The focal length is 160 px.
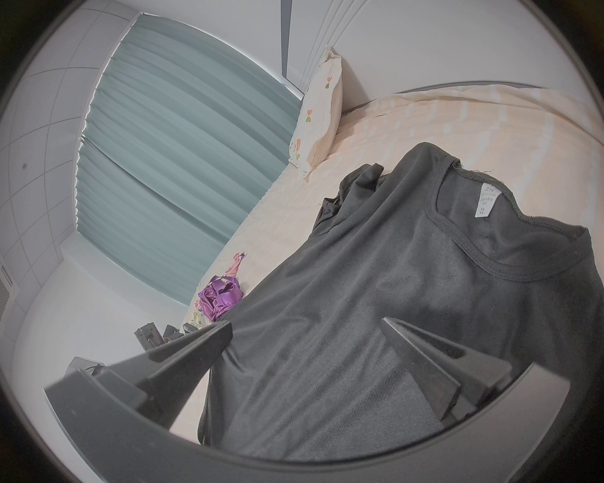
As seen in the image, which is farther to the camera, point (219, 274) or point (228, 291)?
point (219, 274)

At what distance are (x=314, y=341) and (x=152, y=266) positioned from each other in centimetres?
280.4

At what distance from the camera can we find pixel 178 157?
1213 mm

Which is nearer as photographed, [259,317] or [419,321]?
[419,321]

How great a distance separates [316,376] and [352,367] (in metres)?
0.045

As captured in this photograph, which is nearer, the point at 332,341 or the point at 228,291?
the point at 332,341

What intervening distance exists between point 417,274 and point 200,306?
708 millimetres

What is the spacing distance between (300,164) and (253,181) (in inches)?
42.00

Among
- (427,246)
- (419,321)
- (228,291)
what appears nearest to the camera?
(419,321)

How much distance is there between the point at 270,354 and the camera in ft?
0.671

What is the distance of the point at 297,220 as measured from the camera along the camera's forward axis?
39.9cm

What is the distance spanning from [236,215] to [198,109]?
1096mm

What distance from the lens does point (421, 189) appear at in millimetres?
155

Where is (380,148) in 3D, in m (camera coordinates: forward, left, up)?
(0.282, -0.161, 0.188)

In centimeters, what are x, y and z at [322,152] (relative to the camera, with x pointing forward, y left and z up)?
(49.0, -7.1, 28.9)

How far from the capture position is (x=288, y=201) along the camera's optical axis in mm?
561

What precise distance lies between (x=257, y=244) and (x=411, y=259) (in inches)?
19.94

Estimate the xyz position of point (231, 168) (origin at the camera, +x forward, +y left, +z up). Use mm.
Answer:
(1371, 655, 680)

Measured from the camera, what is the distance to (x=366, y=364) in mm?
109

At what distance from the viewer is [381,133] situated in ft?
1.019

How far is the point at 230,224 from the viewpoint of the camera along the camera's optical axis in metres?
1.684

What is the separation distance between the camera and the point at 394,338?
0.075 meters

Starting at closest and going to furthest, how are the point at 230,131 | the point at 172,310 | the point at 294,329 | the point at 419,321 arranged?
the point at 419,321 < the point at 294,329 < the point at 230,131 < the point at 172,310
